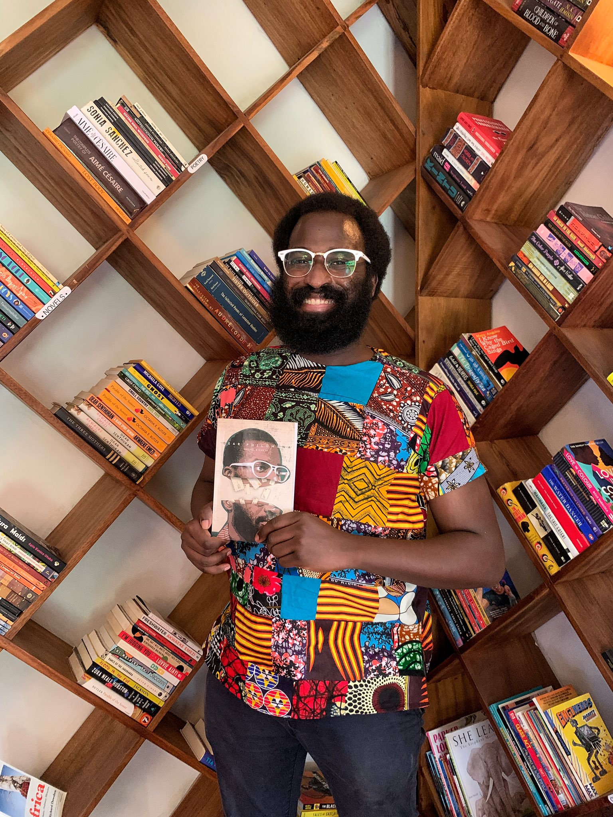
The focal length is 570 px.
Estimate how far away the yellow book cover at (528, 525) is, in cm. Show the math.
Edge pixels: (506, 483), (559, 570)
Physical size ≈ 28.0 cm
Size in the image = √((559 - 506)² + (570 - 483)²) = 102 px
Depth = focal length × physical size / size in the image = 570 × 28.0 / 102 = 156.5 cm
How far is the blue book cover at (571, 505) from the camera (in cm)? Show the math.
Edge pixels: (544, 468), (593, 542)
Physical size ≈ 22.8 cm
Size in the image = √((593 - 544)² + (542 - 468)²) = 89 px
Depth = focal length × physical size / size in the image = 570 × 22.8 / 89 = 146.0 cm
